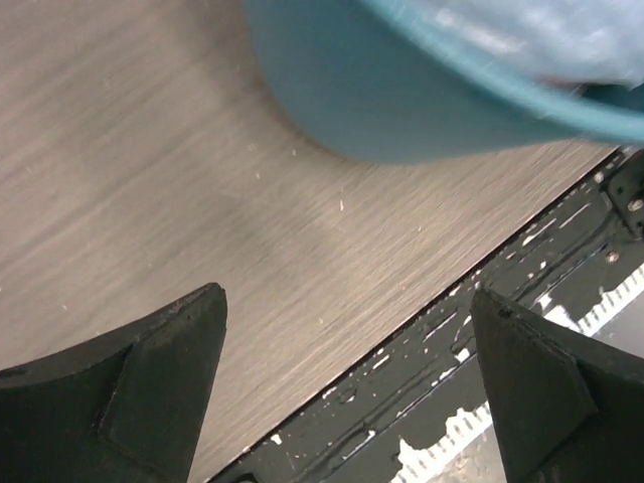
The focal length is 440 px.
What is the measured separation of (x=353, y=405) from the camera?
1.228 ft

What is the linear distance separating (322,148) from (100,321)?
219 millimetres

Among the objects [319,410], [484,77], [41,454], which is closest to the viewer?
[41,454]

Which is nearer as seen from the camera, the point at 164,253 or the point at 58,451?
the point at 58,451

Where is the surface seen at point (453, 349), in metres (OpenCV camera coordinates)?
(0.119, 0.098, 0.385)

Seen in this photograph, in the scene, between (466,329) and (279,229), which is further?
(466,329)

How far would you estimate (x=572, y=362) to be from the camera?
0.259ft

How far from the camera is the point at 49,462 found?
0.222 ft

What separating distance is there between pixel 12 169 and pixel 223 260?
0.162m

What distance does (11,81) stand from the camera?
1.070 ft

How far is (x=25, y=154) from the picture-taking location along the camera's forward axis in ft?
1.082

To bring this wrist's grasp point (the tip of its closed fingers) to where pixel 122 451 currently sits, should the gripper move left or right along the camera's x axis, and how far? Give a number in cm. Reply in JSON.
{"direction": "left", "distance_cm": 4.8}

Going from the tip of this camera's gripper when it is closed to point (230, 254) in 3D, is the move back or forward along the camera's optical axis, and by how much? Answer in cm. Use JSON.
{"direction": "forward", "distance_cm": 20.6}

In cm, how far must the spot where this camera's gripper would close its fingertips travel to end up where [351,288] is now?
22.3

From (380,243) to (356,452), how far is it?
0.184 meters

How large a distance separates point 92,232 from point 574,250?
0.418 metres

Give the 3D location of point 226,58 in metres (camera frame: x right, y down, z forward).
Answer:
(-0.074, -0.143, 0.346)

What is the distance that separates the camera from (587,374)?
74 mm

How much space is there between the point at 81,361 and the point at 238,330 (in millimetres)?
278

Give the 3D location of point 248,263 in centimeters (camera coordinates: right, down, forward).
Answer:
(-5.9, 1.8, 35.7)

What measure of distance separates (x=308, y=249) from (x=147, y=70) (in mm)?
183

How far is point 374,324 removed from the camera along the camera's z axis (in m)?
0.375

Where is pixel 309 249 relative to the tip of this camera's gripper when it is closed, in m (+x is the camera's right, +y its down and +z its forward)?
(-0.019, -0.013, 0.215)

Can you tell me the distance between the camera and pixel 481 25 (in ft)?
0.408

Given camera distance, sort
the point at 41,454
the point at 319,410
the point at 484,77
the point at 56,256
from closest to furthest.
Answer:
1. the point at 41,454
2. the point at 484,77
3. the point at 56,256
4. the point at 319,410

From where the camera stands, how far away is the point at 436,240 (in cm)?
37.9

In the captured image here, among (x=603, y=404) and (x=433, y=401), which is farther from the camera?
(x=433, y=401)
